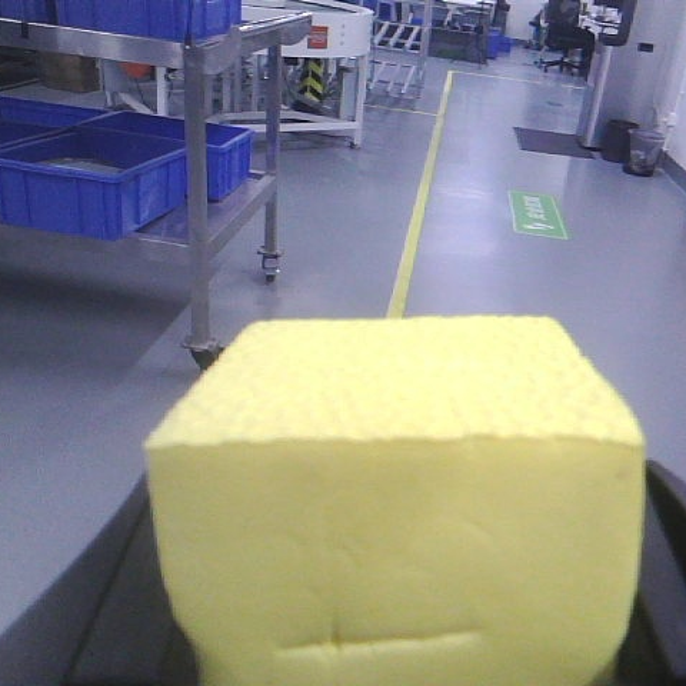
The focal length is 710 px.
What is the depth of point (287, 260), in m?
2.662
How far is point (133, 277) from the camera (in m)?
2.390
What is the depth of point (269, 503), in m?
0.074
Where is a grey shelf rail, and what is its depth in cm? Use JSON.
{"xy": [193, 232], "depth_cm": 174.7}
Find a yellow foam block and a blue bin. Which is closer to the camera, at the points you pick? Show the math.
Yellow foam block: at (396, 500), depth ~ 7.5 cm
Blue bin: at (85, 182), depth ~ 166.0 cm
Comparison: 7.5 < 166.0
Closer: yellow foam block
